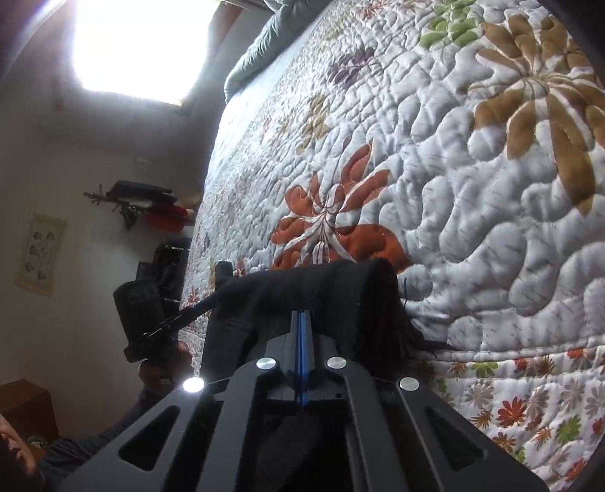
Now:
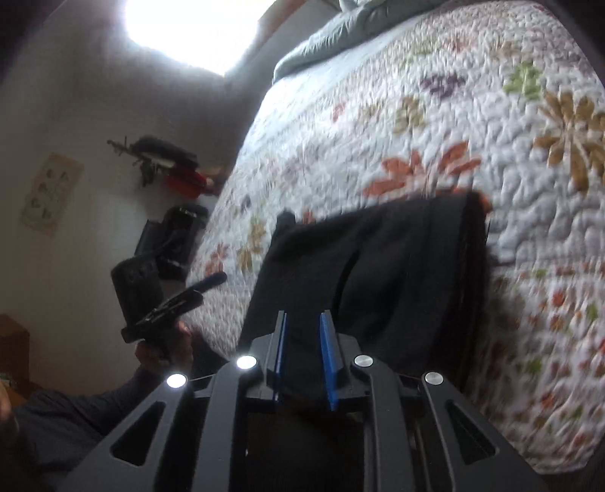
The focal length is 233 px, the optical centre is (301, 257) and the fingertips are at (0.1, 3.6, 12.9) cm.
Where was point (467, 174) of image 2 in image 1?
[371, 202]
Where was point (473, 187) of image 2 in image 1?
[379, 223]
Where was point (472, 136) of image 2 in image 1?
[377, 133]
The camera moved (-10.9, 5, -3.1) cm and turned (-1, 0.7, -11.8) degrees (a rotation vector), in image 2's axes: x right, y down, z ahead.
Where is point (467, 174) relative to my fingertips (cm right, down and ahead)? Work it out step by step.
Match in image 1: (371, 202)
Lens distortion: too large to triangulate
Depth by eye ≈ 16.7 cm
Right of the camera ≈ 15.5 cm
Down from the camera ≈ -7.8 cm
From the fingertips = (right, down, depth) − fingertips = (15.5, -7.8, 16.7) − (0.1, 3.6, 12.9) = (15.4, -11.4, 3.8) cm
Would the fingertips close on that exact spot? no
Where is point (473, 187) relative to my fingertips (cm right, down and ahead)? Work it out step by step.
Match in image 1: (379, 223)
Lens distortion: too large to triangulate
Depth by eye ≈ 15.9 cm
Right of the camera ≈ 15.4 cm
Down from the camera ≈ -6.2 cm
From the fingertips = (right, down, depth) − fingertips = (15.4, -6.2, 15.9) − (0.1, 3.6, 12.9) = (15.3, -9.8, 3.0) cm
Would the fingertips close on that exact spot? no
